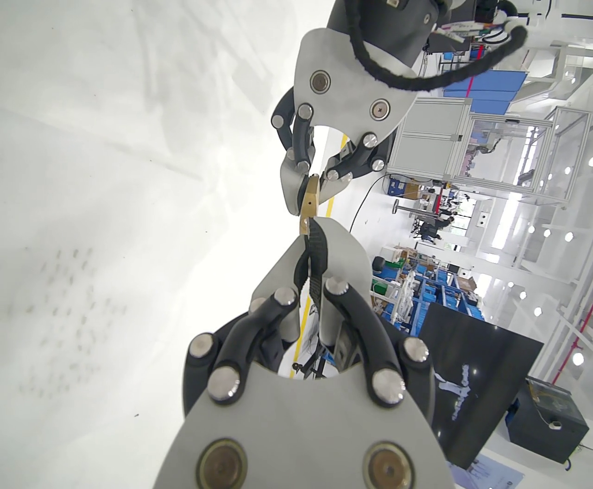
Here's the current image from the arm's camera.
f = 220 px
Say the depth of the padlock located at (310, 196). 6.0 in
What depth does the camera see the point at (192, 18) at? 7.7 in
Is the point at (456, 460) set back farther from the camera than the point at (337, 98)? yes
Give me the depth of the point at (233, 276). 13.2 in
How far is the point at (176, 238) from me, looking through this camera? 9.6 in
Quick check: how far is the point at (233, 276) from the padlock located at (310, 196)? 9.1 in
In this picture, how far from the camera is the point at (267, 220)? 14.4 in
